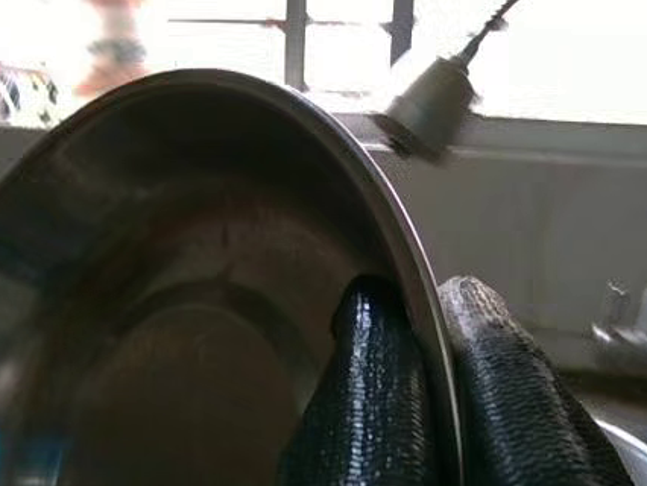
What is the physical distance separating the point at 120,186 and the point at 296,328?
0.211 feet

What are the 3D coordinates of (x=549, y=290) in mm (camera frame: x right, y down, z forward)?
(199, 42, 530)

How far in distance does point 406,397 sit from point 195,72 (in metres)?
0.085

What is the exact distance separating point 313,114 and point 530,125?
518mm

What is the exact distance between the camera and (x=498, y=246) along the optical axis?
0.539 meters

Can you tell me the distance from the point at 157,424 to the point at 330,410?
11.2cm

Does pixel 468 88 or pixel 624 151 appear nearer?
pixel 468 88

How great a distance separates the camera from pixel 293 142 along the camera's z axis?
0.404 feet

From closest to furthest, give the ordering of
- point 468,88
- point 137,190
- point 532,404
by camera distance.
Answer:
point 532,404 → point 137,190 → point 468,88

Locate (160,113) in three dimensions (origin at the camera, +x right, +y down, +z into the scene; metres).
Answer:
(-0.037, -0.030, 0.144)

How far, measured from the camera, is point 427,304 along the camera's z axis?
79 millimetres

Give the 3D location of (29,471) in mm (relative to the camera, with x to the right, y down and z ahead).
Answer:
(-84, 65, 181)

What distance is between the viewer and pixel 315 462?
62mm

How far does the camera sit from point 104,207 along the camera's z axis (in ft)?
0.570

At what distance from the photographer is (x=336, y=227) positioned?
0.139m

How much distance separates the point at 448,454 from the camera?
0.224ft

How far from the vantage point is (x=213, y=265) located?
167 millimetres

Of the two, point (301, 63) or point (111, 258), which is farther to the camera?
point (301, 63)

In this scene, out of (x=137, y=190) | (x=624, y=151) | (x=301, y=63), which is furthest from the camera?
(x=301, y=63)

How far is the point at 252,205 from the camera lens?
157 millimetres

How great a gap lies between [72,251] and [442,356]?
0.447 ft

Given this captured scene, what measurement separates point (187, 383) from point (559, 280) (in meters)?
0.437

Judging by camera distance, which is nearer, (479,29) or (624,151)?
(479,29)
